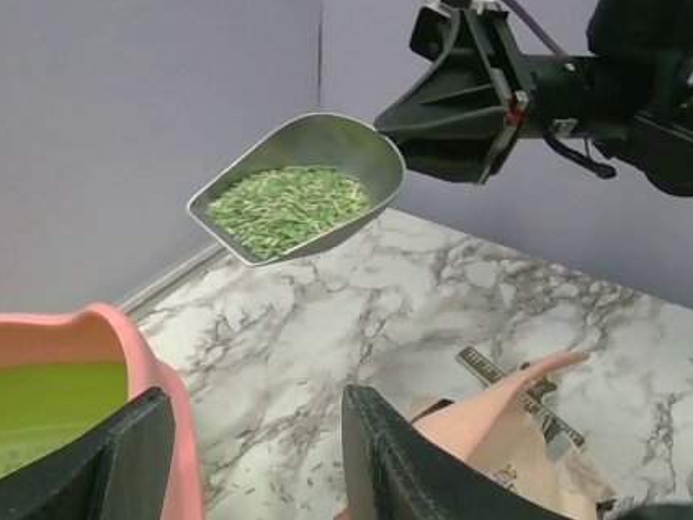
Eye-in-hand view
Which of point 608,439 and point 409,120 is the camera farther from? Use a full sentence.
For point 608,439 versus point 409,120, the deeper object is point 608,439.
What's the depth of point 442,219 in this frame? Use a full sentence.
Point 442,219 is at a depth of 910 millimetres.
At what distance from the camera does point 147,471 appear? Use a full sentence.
In this image, the depth of point 147,471 is roughly 114 millimetres.
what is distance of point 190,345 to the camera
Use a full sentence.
The camera depth at point 190,345 is 648 millimetres.
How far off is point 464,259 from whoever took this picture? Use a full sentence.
In camera coordinates, point 464,259 has a depth of 803 millimetres.
